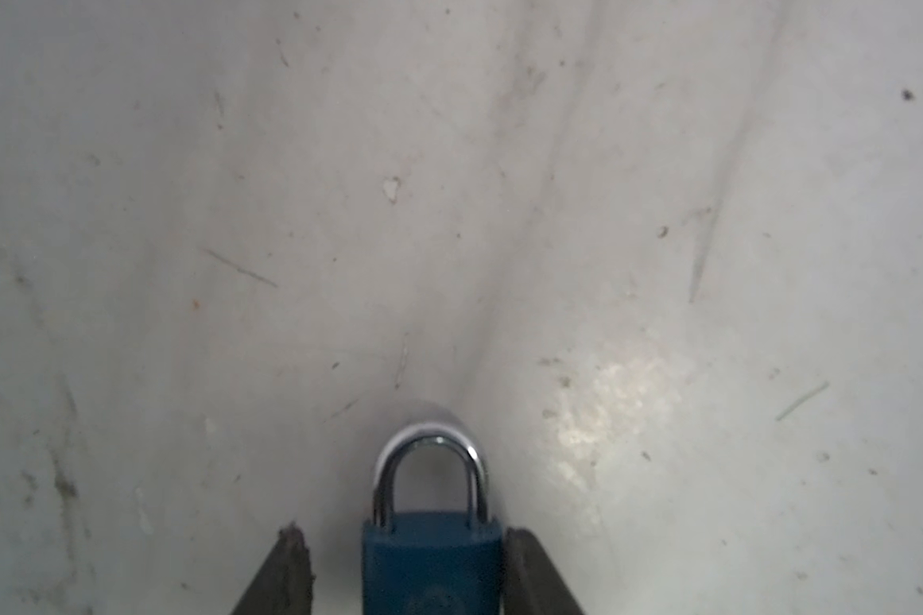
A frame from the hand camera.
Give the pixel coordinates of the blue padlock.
428,605

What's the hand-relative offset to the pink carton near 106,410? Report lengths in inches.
Can't see any pink carton.

